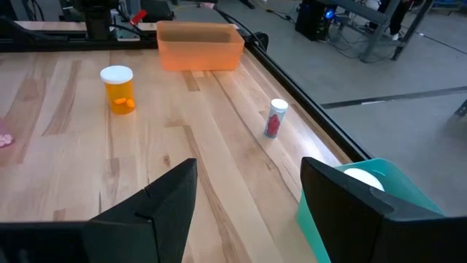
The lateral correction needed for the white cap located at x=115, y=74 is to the left.
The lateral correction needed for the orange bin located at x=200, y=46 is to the left.
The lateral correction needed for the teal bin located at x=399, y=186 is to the right.
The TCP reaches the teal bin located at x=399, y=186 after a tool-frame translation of 7.2 inches to the right, 4.0 inches down and 5.4 inches forward.
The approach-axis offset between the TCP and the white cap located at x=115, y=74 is 10.5 inches.
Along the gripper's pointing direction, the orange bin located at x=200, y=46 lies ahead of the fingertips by 16.3 inches.
